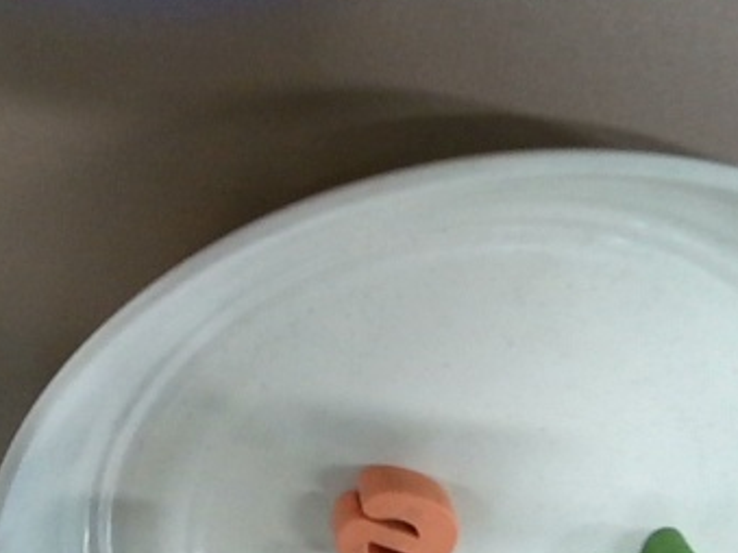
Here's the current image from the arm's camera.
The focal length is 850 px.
Please report the distance between the lens and the spot at pixel 499,312. [centimetres] A rough figure will do. Leave out the unit. -> 16
Can you tell how far the spot at pixel 81,323 is from the camera, in centimetres? A rough figure will do. Leave out the unit. -> 15
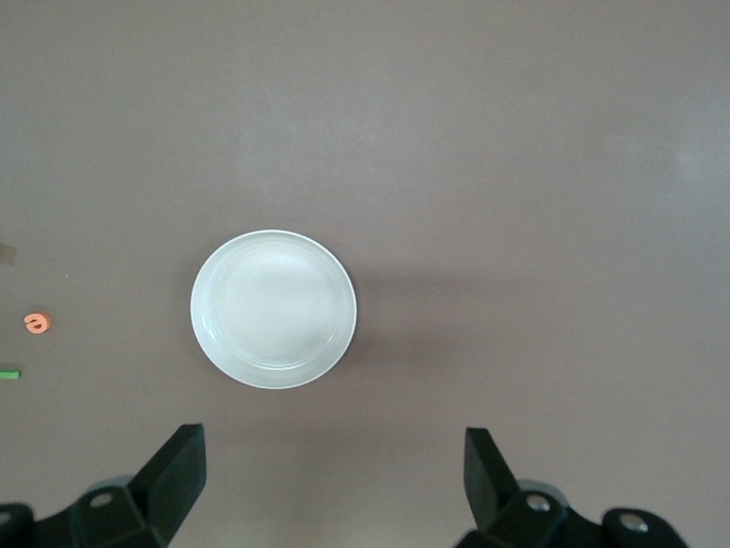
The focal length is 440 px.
Please report the distance between the lens and the beige plate at 275,308. [centimetres] A rough figure will do. Leave out the unit. -> 55
Can you tell how far the spot at pixel 517,363 is from the camera, in centimetres? A rough figure will do. Leave out the unit. -> 58
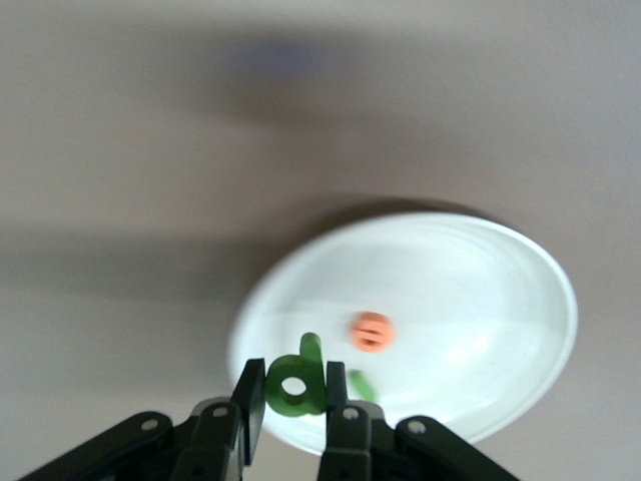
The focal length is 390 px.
Please report the distance between the lens and the round beige plate at 501,332. [centimetres] A rough figure will do. Leave out the unit. -> 24
Can you tell how far the spot at pixel 293,84 is from the camera, in centimetres? A rough figure will do. Leave out the unit. -> 17
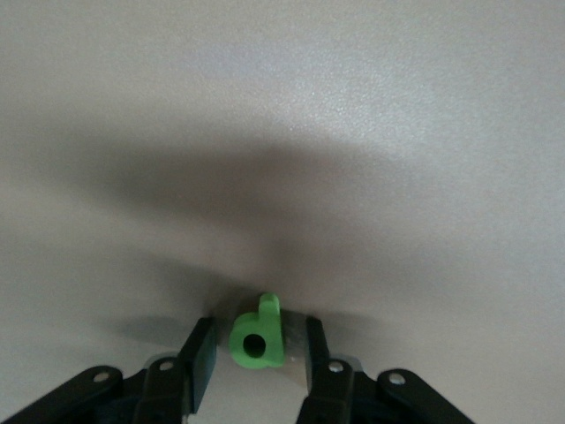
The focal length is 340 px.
Please report the distance between the lens and the small green foam b-shaped letter at 257,336. [centimetres] A rough figure will do. Leave out the unit. -> 15
Can you tell how far the spot at pixel 9,230 is from the camera, in centimetres? A rough figure will do. Leave out the unit. -> 15
